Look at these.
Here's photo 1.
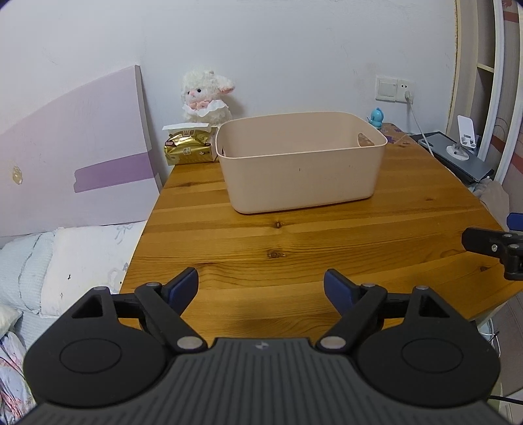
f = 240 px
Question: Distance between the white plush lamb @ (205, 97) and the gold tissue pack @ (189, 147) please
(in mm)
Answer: 161 mm

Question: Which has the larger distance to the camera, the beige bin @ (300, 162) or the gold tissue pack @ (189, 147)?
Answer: the gold tissue pack

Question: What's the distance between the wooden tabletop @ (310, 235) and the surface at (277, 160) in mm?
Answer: 129 mm

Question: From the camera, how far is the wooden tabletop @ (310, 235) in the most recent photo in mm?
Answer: 382 mm

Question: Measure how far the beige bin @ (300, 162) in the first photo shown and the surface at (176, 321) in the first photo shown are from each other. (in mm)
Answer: 318 mm

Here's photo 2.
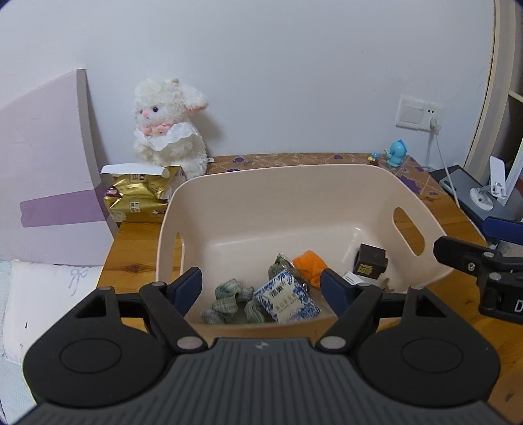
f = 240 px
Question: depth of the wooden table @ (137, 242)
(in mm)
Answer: 373 mm

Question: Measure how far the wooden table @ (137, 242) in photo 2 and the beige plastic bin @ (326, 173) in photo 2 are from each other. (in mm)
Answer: 322 mm

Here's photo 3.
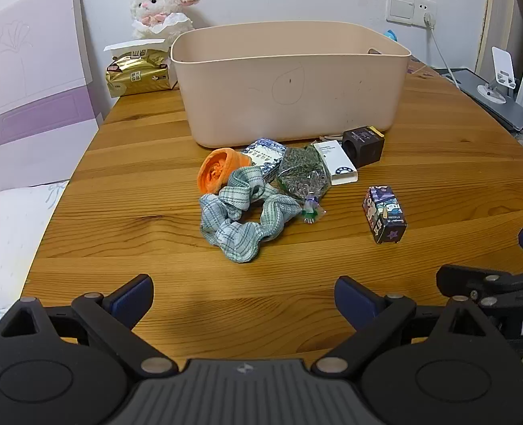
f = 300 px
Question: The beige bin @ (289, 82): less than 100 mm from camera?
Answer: nope

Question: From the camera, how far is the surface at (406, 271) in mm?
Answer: 235 mm

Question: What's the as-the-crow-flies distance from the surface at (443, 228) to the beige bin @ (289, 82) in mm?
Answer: 221 mm

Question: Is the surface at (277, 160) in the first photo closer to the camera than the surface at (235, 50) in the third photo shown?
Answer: yep

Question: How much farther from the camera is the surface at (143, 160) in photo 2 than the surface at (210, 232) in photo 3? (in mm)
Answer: 190 mm

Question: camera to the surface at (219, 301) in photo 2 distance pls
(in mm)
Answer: 252 mm

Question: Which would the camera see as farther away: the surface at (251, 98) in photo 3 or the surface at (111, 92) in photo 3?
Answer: the surface at (111, 92) in photo 3

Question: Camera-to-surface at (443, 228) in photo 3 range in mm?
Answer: 266 mm

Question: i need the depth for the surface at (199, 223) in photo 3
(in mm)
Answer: 281 mm

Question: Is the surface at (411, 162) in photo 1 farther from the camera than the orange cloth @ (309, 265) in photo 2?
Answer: yep

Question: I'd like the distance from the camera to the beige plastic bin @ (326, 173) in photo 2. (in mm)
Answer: 329 mm

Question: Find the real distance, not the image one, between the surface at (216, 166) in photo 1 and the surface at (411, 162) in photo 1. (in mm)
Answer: 508 mm

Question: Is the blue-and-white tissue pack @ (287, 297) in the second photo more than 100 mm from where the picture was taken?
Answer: yep

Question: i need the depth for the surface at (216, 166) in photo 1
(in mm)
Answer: 589 mm

